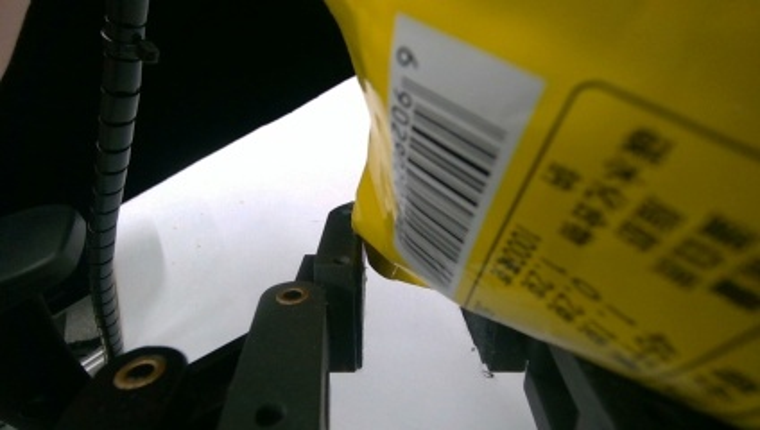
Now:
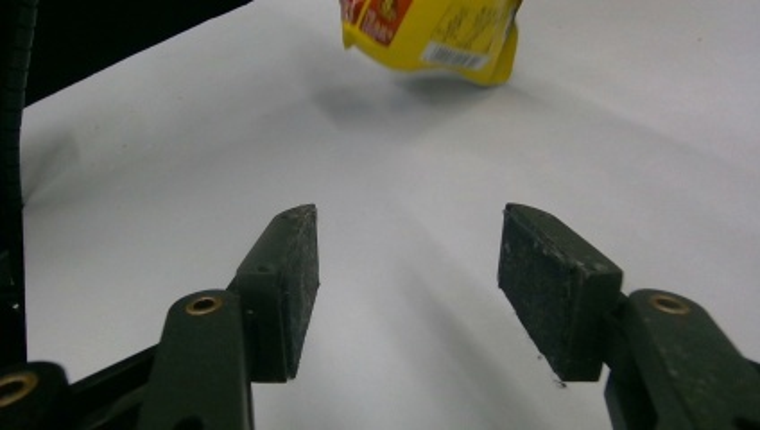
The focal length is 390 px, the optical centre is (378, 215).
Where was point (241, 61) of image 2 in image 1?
[293, 169]
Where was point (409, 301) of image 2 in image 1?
[441, 400]
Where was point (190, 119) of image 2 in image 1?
[253, 222]
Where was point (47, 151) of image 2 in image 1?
[136, 249]
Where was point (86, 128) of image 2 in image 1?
[167, 228]
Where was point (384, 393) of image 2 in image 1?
out of view
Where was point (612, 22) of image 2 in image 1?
hidden
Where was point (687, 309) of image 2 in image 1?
on the gripper
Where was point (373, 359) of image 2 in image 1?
out of view
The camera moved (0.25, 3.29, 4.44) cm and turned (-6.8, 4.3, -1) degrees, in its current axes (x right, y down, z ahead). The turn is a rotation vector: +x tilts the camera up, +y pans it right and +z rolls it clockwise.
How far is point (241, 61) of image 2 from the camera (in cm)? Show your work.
Match in image 1: (293, 169)
Lens distortion: small
With the camera's turn undone = (293, 169) rotated by (6.8, -4.3, 1) degrees = (261, 118)
Disparity in y = 118 − 61 = 57 px
Pixels from centre = 118 − 215 = -97 px
Depth = (focal length × move down − pixels from centre × move ahead) ÷ disparity = (390 × 3.29 − (-97) × 4.44) ÷ 57 = (1283.1 − (-430.68)) ÷ 57 = 1713.78 ÷ 57 = 30.1 cm
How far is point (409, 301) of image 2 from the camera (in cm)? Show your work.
Match in image 1: (441, 400)
Lens distortion: small
With the camera's turn undone = (441, 400) rotated by (6.8, -4.3, 1) degrees = (406, 346)
Disparity in y = 346 − 301 = 45 px
Pixels from centre = 346 − 215 = 131 px
Depth = (focal length × move down − pixels from centre × move ahead) ÷ disparity = (390 × 3.29 − 131 × 4.44) ÷ 45 = (1283.1 − 581.64) ÷ 45 = 701.46 ÷ 45 = 15.6 cm
